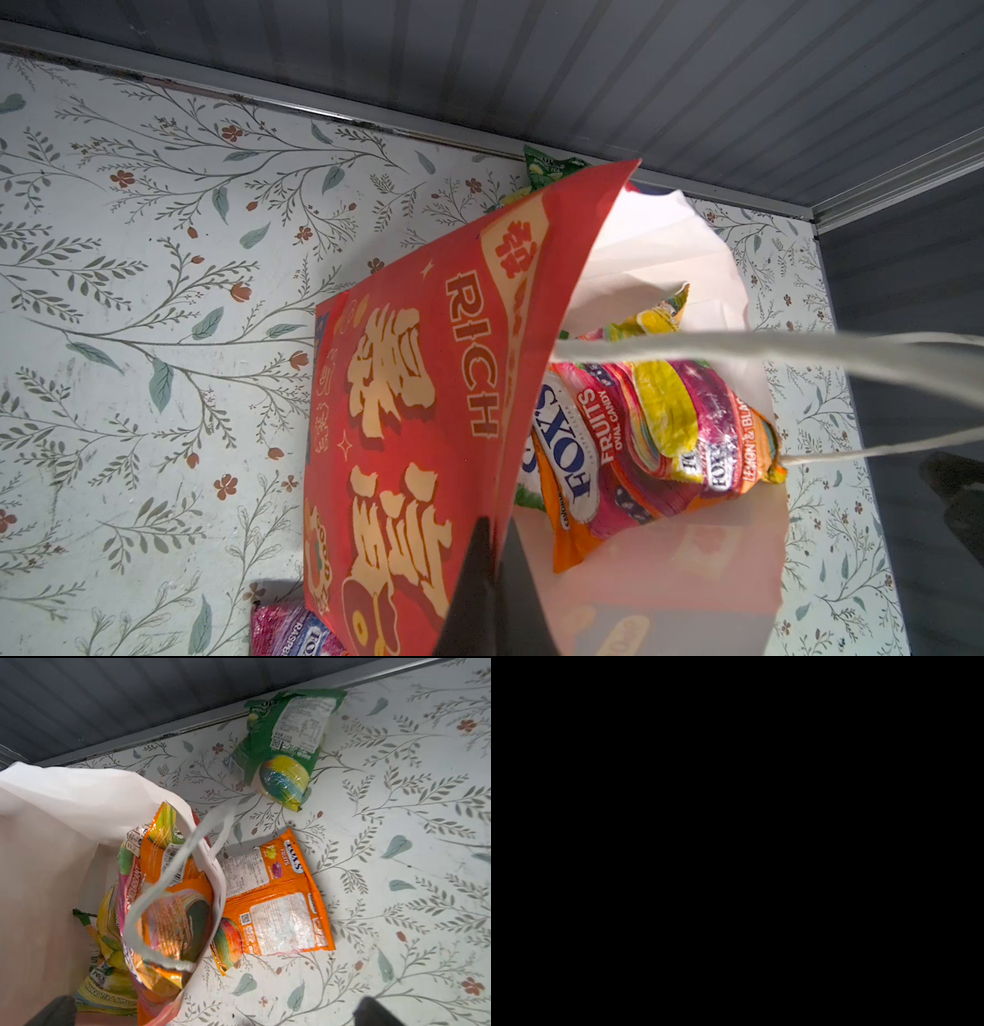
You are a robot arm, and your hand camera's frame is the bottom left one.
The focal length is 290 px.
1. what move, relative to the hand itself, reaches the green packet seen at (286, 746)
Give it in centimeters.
8.0 cm to the right / 3.4 cm up / 30.2 cm forward.
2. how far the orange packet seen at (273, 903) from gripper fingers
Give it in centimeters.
Approximately 23.9 cm.
